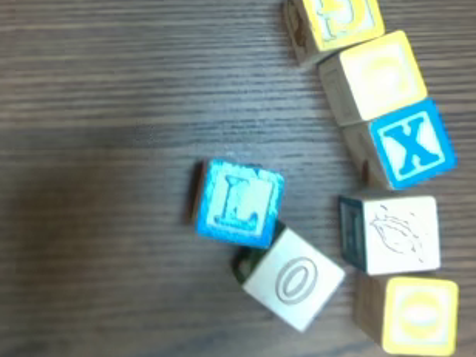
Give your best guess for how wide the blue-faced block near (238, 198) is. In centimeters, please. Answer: 3.2 cm
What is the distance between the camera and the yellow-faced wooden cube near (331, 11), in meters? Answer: 0.199 m
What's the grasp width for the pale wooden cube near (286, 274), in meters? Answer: 0.033 m
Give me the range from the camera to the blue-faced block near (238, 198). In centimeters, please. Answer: 19.3 cm
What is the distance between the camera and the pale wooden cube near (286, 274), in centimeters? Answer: 19.4 cm
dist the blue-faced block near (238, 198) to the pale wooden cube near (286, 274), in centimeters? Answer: 3.5 cm
